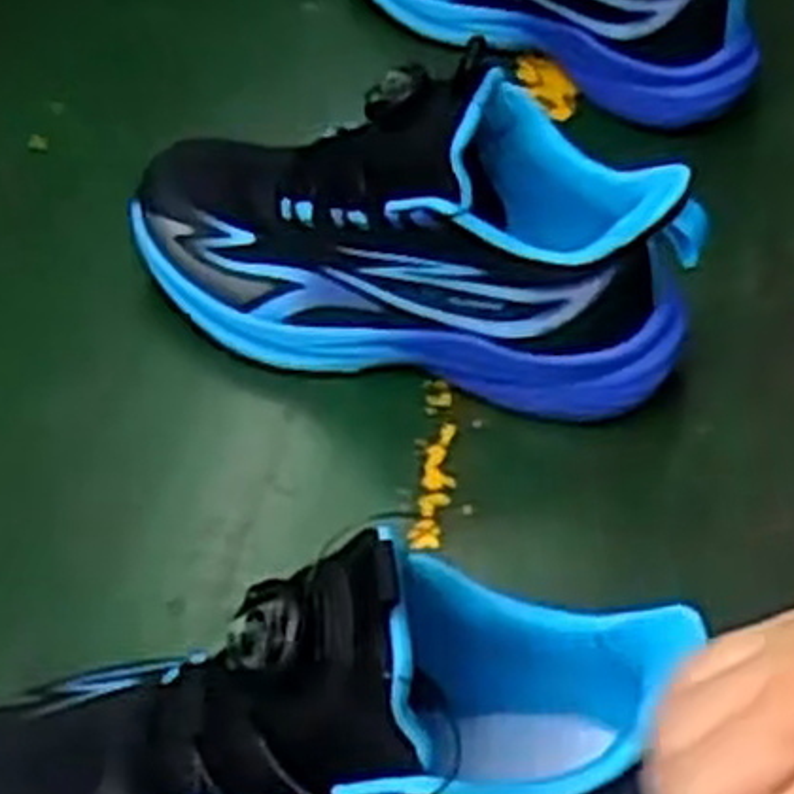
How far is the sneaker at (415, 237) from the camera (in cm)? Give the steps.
Edges: (145, 168), (693, 266)
Actual span parallel to the image plane ≈ 22.1 cm
Span in the image = √((693 - 145)² + (266 - 168)²) = 557 px
Focal length ≈ 1430 px
Distance = focal length · actual span / span in the image = 1430 · 22.1 / 557 = 56.7 cm
